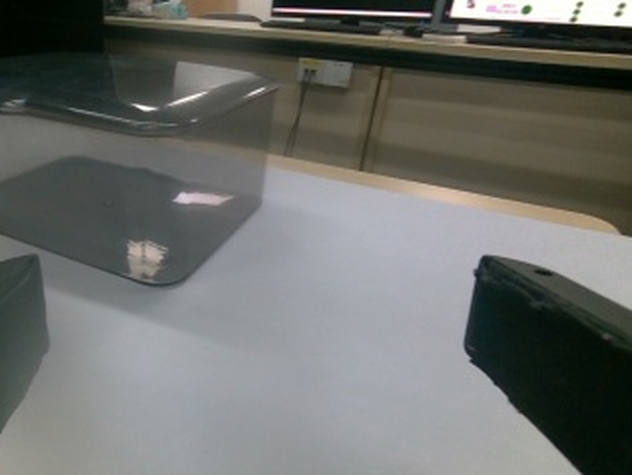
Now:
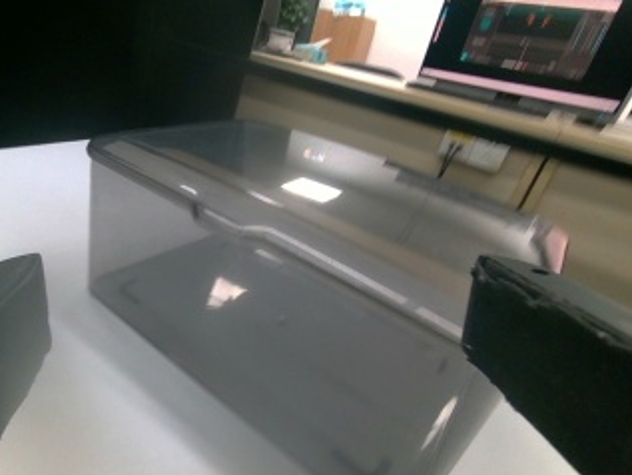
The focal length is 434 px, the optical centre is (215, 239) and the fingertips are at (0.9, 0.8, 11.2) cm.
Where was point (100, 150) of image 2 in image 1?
out of view
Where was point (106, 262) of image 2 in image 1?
out of view
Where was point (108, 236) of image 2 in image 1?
out of view
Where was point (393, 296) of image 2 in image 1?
[121, 119]
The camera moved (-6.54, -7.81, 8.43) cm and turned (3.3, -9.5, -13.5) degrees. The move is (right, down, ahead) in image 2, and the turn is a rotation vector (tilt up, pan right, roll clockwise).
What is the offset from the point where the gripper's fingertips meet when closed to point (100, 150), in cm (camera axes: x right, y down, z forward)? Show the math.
Match in image 1: out of view, so can't triangulate
Depth by eye ≈ 24.2 cm
Right of the camera = (x − centre x) × depth ÷ focal length = (100 − 215) × 24.2 ÷ 434 = -6.4 cm
Down from the camera = (y − centre y) × depth ÷ focal length = (150 − 239) × 24.2 ÷ 434 = -5.0 cm
Offset = (right, down, depth) − fingertips = (-6.4, -5.0, 24.2) − (0.9, 0.8, 11.2) = (-7.3, -5.8, 13.0) cm
Between the fingers? no
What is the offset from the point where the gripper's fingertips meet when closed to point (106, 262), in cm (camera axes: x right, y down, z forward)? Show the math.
Match in image 1: out of view, so can't triangulate
Depth by eye ≈ 26.4 cm
Right of the camera = (x − centre x) × depth ÷ focal length = (106 − 215) × 26.4 ÷ 434 = -6.6 cm
Down from the camera = (y − centre y) × depth ÷ focal length = (262 − 239) × 26.4 ÷ 434 = 1.4 cm
Offset = (right, down, depth) − fingertips = (-6.6, 1.4, 26.4) − (0.9, 0.8, 11.2) = (-7.5, 0.6, 15.2) cm
Between the fingers? no
